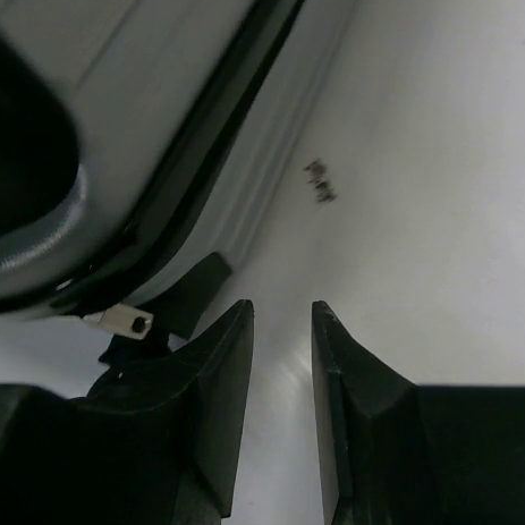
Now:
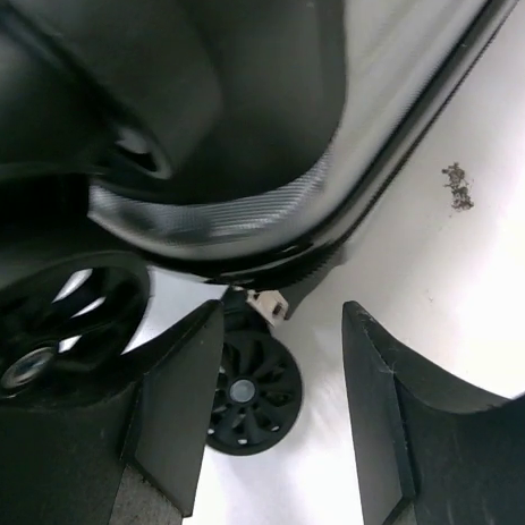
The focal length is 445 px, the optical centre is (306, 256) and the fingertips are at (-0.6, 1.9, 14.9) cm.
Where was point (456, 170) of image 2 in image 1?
[317, 166]
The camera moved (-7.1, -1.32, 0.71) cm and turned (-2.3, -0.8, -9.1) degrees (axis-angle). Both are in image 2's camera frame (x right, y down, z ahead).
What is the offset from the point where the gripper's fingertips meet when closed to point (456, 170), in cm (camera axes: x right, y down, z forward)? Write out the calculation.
Match in image 1: (317, 166)
Lens distortion: small
Without the rotation = (317, 166) rotated by (2.3, 0.8, 9.1) degrees = (339, 151)
Parallax in x = 339 - 456 = -117 px
Pixels from centre = 339 - 306 = 33 px
Depth = (focal length * move right - pixels from centre * move ahead) / parallax = (445 * (-7.1) - 33 * 0.71) / (-117) = (-3159.5 - 23.43) / (-117) = -3182.93 / (-117) = 27.2 cm
Right of the camera = (x - centre x) * depth / focal length = (456 - 306) * 27.2 / 445 = 9.2 cm
Down from the camera = (y - centre y) * depth / focal length = (170 - 256) * 27.2 / 445 = -5.3 cm
Offset = (right, down, depth) - fingertips = (9.2, -5.3, 27.2) - (-0.6, 1.9, 14.9) = (9.8, -7.2, 12.3) cm
Between the fingers? no
